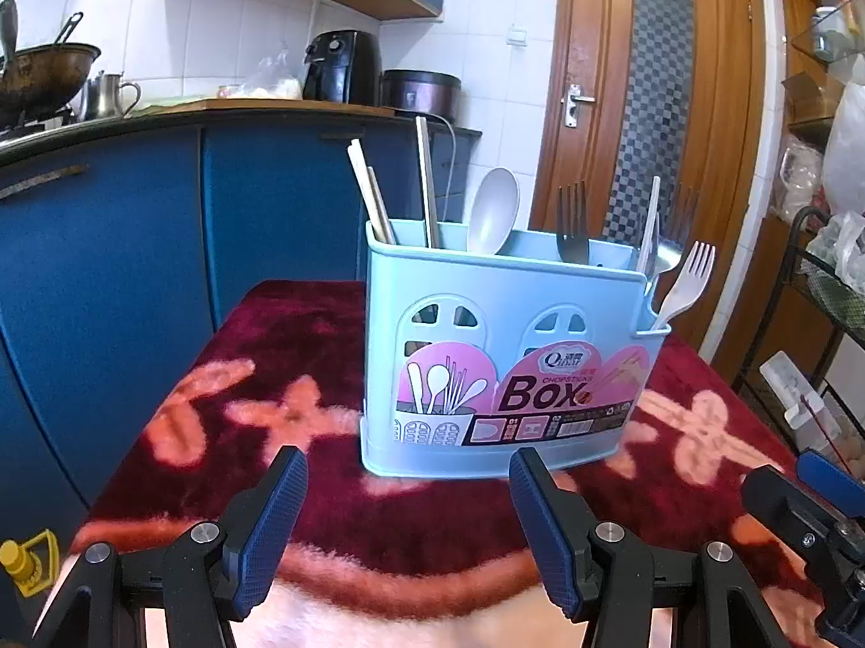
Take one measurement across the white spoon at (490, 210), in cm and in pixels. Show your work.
Physical size ≈ 2.5 cm
Edges: (472, 206), (516, 217)
Size in the image = √((516 - 472)² + (217 - 206)²) = 45 px
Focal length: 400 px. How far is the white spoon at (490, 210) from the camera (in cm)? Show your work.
Distance = focal length · physical size / size in the image = 400 · 2.5 / 45 = 22.2 cm
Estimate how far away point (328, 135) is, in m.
0.75
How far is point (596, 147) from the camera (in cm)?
123.1
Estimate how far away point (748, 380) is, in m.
0.42
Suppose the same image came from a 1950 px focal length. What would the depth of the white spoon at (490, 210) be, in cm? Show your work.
Distance = focal length · physical size / size in the image = 1950 · 2.5 / 45 = 108.3 cm
